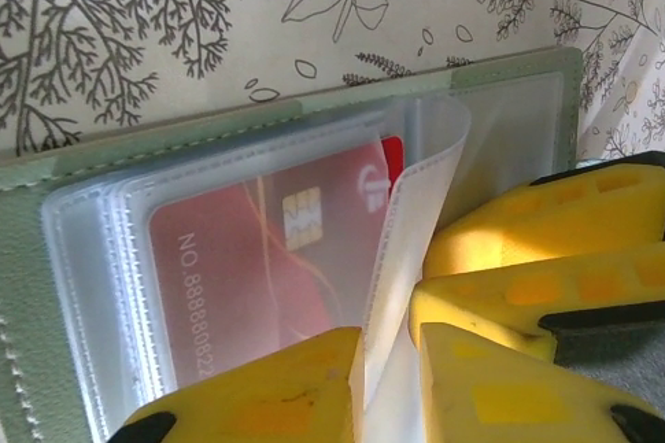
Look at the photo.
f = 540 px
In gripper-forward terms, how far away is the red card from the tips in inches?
0.2 inches
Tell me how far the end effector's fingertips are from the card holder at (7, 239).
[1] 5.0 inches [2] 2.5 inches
[2] 2.5 inches
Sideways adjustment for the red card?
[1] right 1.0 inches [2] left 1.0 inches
[2] left 1.0 inches
